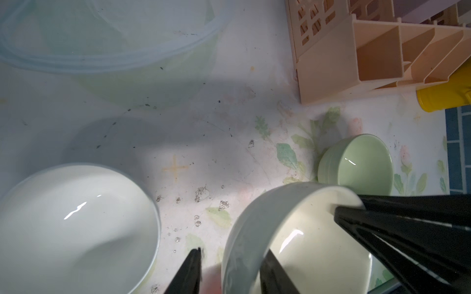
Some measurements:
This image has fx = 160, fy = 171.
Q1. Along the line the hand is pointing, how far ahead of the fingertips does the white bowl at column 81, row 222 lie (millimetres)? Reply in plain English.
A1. Along the tool axis, the white bowl at column 81, row 222 sits beyond the tool tip by 66 millimeters.

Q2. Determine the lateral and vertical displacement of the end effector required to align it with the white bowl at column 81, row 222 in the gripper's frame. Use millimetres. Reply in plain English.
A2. The in-plane displacement from the gripper axis to the white bowl at column 81, row 222 amounts to 159 millimeters to the left and 49 millimeters down.

